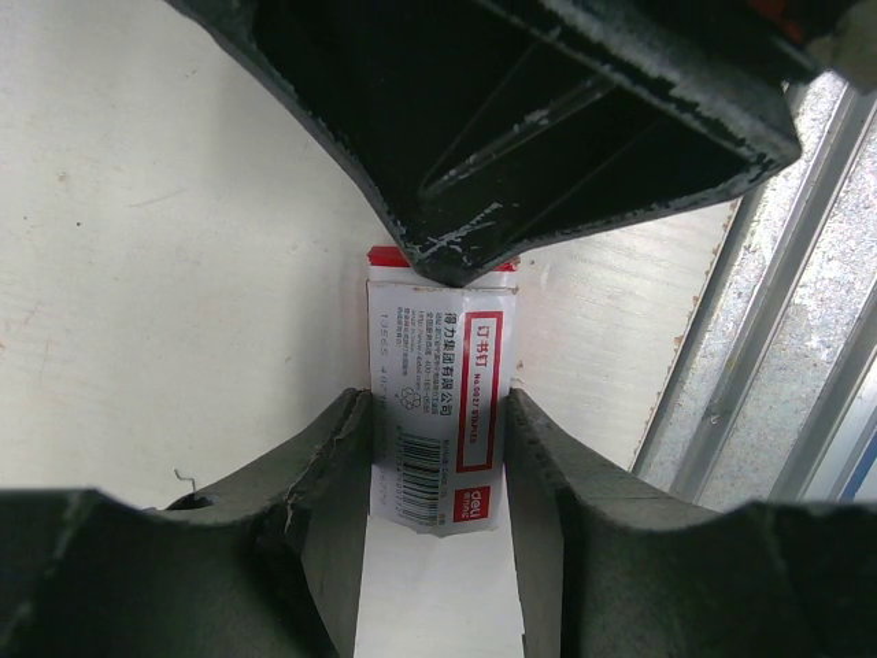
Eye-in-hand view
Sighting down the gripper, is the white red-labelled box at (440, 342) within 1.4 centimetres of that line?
nope

